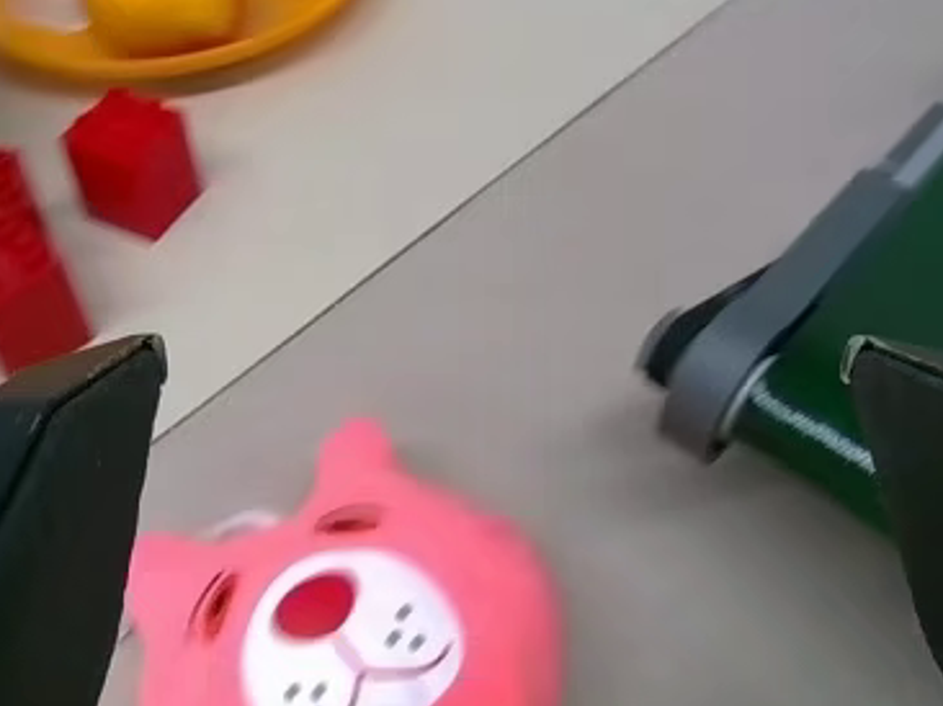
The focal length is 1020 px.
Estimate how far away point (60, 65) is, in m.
0.389
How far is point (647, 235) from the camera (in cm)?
35.3
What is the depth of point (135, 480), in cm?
9.2
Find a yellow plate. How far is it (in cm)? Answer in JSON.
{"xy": [282, 9], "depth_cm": 43.9}
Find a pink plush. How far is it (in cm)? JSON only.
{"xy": [351, 663], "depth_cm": 19.8}
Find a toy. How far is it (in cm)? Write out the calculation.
Position in the image: (127, 143)
Edges: (110, 91), (159, 237)
Size in the image = sqrt((159 - 110)**2 + (237 - 91)**2) = 154 px
Real size ~ 5.2 cm
Distance = focal length * real size / size in the image = 1020 * 5.2 / 154 = 34.4 cm
